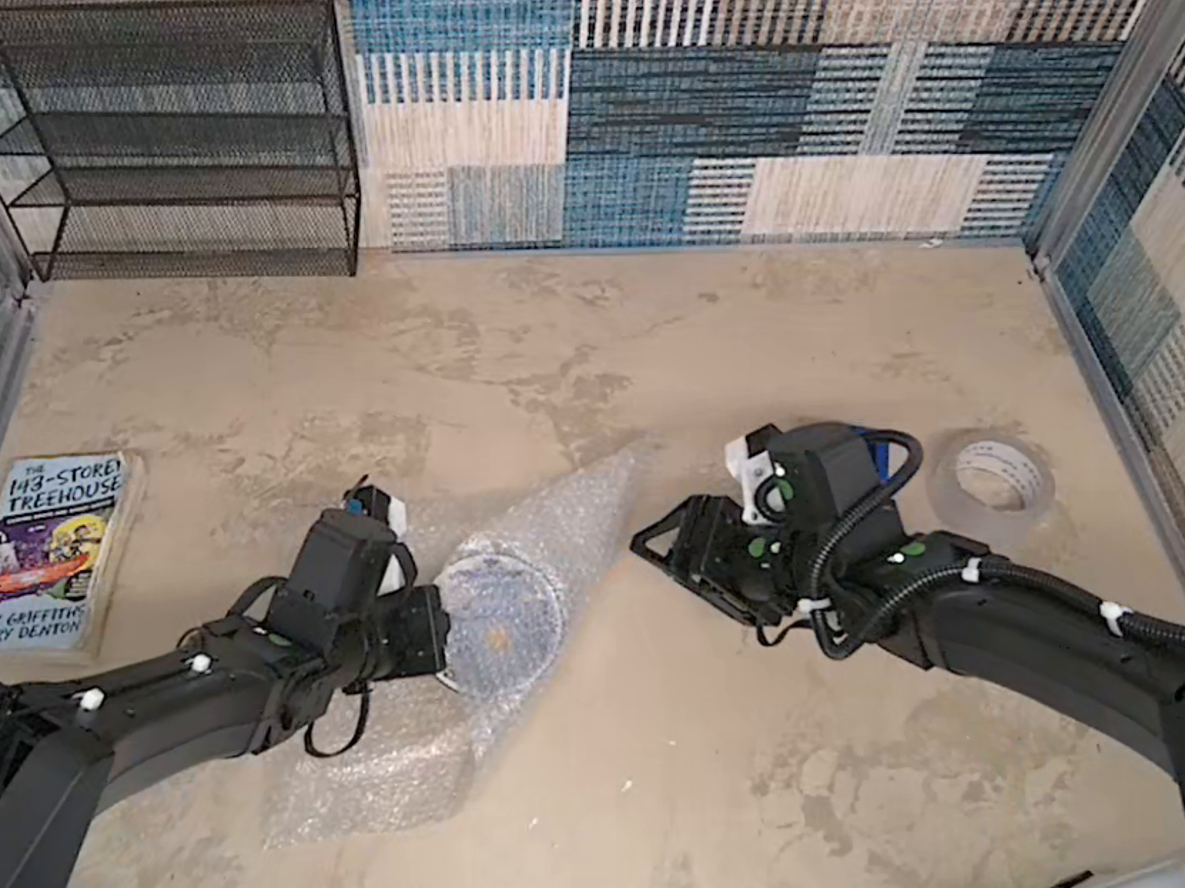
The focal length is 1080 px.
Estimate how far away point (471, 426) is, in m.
1.096
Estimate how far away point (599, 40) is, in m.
1.066
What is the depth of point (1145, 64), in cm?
105.5
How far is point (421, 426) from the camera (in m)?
1.086
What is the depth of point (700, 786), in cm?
86.5
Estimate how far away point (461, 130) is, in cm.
114.7
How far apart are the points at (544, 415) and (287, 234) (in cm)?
38.7
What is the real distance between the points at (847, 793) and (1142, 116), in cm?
73.9
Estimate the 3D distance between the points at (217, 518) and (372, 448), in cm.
16.2
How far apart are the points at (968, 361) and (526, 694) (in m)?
0.615
